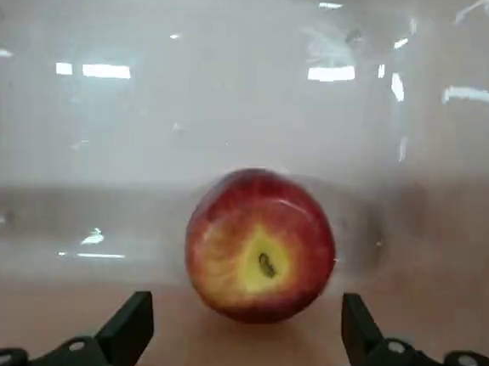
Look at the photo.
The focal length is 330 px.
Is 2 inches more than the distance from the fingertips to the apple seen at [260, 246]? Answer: Yep.
